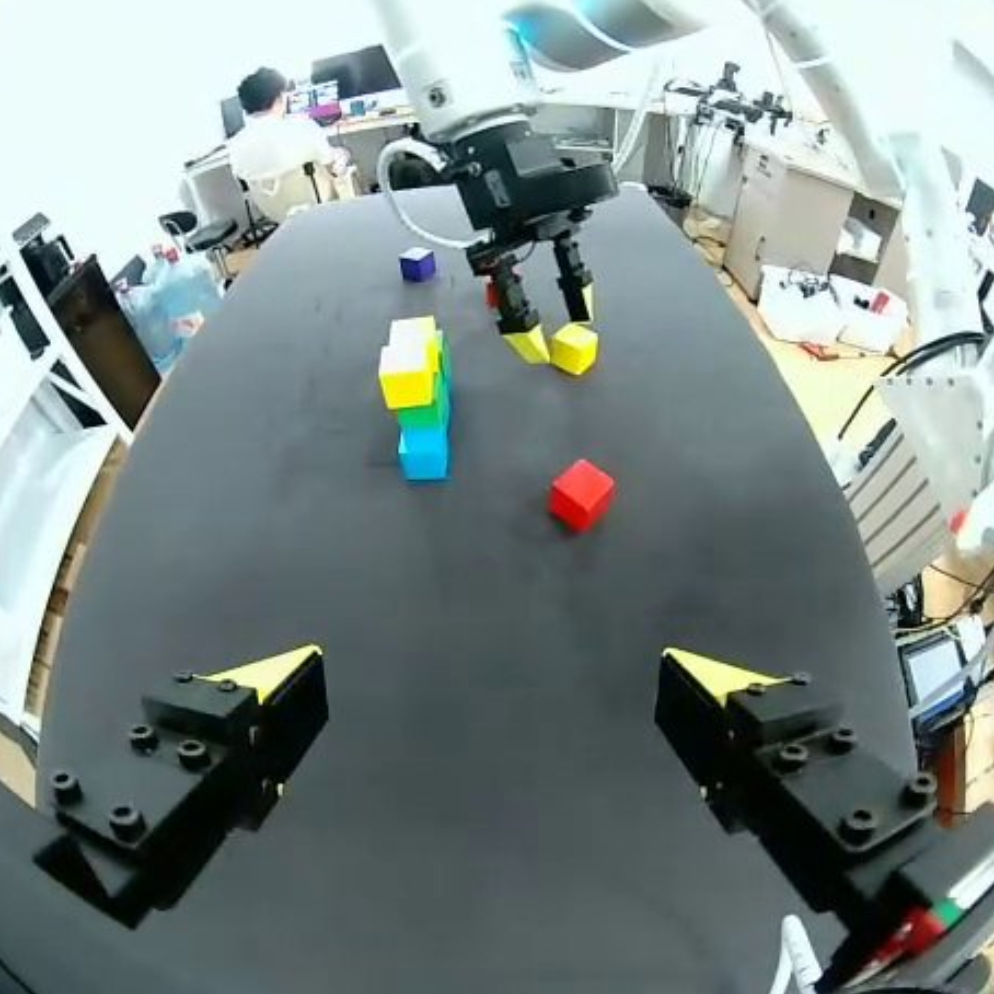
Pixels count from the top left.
Query: After rotating the image 180 degrees, is the red cube seen at x=583, y=493 on the left or right of the blue cube seen at x=417, y=263?
Result: Left
Query: If you cropped rows off the top of the photo one at a time, which of the red cube seen at x=583, y=493 or the blue cube seen at x=417, y=263 would disappear first?
Result: The blue cube
Query: To carry something from the blue cube seen at x=417, y=263 over to the red cube seen at x=583, y=493, which direction in the camera image does the arm travel, left or right?
Result: Right
Query: Which wording, farther from or closer to, turns 'the red cube seen at x=583, y=493 is ___ the lens than the blue cube seen at x=417, y=263' into a correct statement?
Result: Closer to
Query: With fake shallow focus locked on the nearest part of the scene, which of the blue cube seen at x=417, y=263 or the yellow cube seen at x=408, y=379 would look softer?
Result: The blue cube
